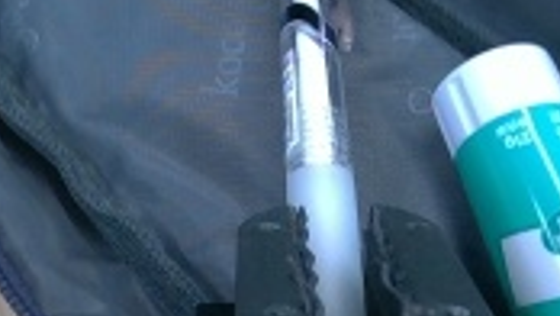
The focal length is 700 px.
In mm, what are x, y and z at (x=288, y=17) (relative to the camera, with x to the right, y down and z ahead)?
(2, -28, 148)

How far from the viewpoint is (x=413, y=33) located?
168mm

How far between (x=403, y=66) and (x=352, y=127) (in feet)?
0.068

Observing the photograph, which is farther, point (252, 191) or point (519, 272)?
point (252, 191)

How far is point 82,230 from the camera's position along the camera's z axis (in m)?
0.134

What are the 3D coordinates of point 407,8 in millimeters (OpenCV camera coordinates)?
(30, -35, 172)

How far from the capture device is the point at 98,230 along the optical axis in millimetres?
134

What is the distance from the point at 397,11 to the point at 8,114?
0.092 m

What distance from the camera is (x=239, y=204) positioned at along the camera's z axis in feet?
0.462

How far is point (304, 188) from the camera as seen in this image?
0.366 feet

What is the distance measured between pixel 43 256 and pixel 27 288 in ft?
0.043

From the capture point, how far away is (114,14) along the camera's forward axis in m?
0.163

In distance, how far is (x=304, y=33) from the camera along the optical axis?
142 millimetres

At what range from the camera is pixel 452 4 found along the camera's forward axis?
167mm

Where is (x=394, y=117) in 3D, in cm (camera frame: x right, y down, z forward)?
(2.5, -0.9, 15.7)

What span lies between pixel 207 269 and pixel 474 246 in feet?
0.176

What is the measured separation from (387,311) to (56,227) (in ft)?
0.238

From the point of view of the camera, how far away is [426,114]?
157mm

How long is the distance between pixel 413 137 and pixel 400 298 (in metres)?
0.078
